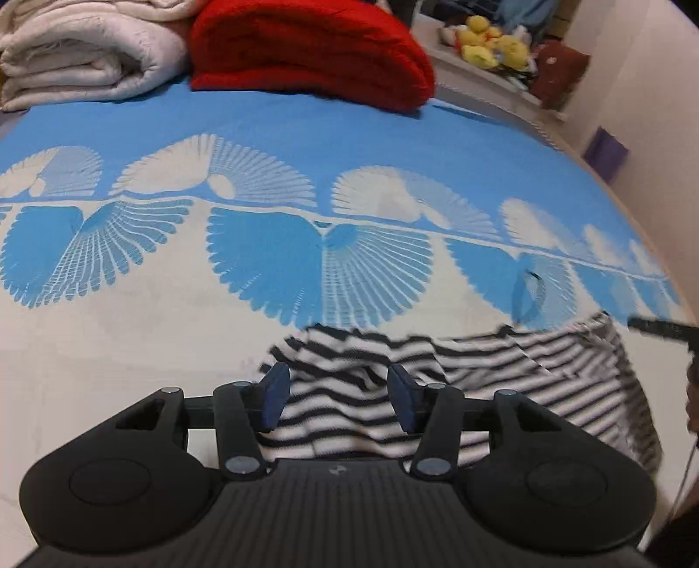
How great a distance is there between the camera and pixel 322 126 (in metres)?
0.546

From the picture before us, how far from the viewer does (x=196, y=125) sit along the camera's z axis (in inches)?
17.79

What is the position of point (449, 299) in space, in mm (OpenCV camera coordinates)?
(123, 8, 355)

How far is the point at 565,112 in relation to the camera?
1.134m

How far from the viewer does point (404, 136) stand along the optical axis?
61.3 centimetres

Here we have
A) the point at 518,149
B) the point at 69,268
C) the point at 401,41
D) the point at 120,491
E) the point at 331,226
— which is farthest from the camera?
the point at 518,149

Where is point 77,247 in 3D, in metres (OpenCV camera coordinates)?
(-0.282, -0.048, 0.262)

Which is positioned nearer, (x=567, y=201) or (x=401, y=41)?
(x=401, y=41)

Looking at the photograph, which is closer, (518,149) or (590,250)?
(590,250)

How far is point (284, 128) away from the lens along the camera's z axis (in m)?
0.504

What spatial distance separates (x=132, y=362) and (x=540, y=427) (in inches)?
10.52

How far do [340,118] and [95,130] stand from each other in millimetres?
477

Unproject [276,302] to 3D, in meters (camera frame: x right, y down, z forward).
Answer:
(-0.059, 0.009, 0.293)

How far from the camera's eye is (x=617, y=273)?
552 millimetres

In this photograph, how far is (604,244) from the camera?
616 mm

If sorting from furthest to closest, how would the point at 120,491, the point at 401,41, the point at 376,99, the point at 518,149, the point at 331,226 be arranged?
the point at 518,149 > the point at 376,99 > the point at 401,41 > the point at 331,226 > the point at 120,491

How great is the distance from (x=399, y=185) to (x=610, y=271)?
20.84 inches

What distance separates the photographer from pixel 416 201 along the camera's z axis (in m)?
0.464

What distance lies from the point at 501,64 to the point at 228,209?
1440 millimetres

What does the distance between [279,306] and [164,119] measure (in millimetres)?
430

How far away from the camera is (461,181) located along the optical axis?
55.3cm

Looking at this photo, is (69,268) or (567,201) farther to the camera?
(567,201)

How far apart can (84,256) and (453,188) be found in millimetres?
551
